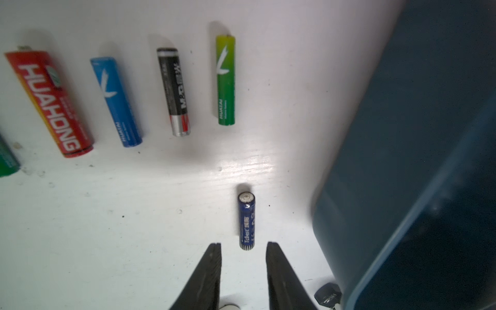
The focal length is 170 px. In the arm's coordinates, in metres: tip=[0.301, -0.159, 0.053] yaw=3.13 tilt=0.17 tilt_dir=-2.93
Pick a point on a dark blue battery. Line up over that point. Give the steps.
Dark blue battery: pixel (247, 197)
Going straight down, the gripper lands at: (238, 205)
Error right in the picture ≈ 0.007 m
Error up in the picture ≈ 0.004 m
Picture right, in the arm's axes = (cos(yaw), sin(yaw)) = (cos(3.13), sin(3.13)) = (-1.000, 0.012)
Picture up, in the arm's axes = (-sin(yaw), cos(yaw)) = (-0.012, -1.000)
Move = error right * picture right + error up * picture up = 0.007 * (-1.000, 0.012) + 0.004 * (-0.012, -1.000) = (-0.007, -0.004) m
New position = tip + move = (0.301, -0.159) + (-0.007, -0.004) = (0.294, -0.163) m
Length of the move = sqrt((-0.007)^2 + (-0.004)^2) = 0.008 m
Lined up to begin with (within 0.02 m)? 0.008 < 0.02, so yes
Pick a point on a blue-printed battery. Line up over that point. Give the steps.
Blue-printed battery: pixel (104, 65)
Going straight down, the gripper lands at: (238, 205)
Error right in the picture ≈ -0.061 m
Error up in the picture ≈ 0.087 m
Picture right, in the arm's axes = (cos(yaw), sin(yaw)) = (cos(3.13), sin(3.13)) = (-1.000, 0.012)
Picture up, in the arm's axes = (-sin(yaw), cos(yaw)) = (-0.012, -1.000)
Move = error right * picture right + error up * picture up = -0.061 * (-1.000, 0.012) + 0.087 * (-0.012, -1.000) = (0.060, -0.088) m
New position = tip + move = (0.301, -0.159) + (0.060, -0.088) = (0.361, -0.247) m
Length of the move = sqrt(0.060^2 + (-0.088)^2) = 0.107 m
Lined up to begin with (within 0.02 m)? 0.107 >= 0.02, so no
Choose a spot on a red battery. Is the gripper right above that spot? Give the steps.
Red battery: pixel (64, 129)
Going straight down, the gripper lands at: (238, 205)
Error right in the picture ≈ -0.087 m
Error up in the picture ≈ 0.059 m
Picture right, in the arm's axes = (cos(yaw), sin(yaw)) = (cos(3.13), sin(3.13)) = (-1.000, 0.012)
Picture up, in the arm's axes = (-sin(yaw), cos(yaw)) = (-0.012, -1.000)
Move = error right * picture right + error up * picture up = -0.087 * (-1.000, 0.012) + 0.059 * (-0.012, -1.000) = (0.086, -0.060) m
New position = tip + move = (0.301, -0.159) + (0.086, -0.060) = (0.387, -0.219) m
Length of the move = sqrt(0.086^2 + (-0.060)^2) = 0.105 m
Lined up (within 0.02 m)? 0.105 >= 0.02, so no
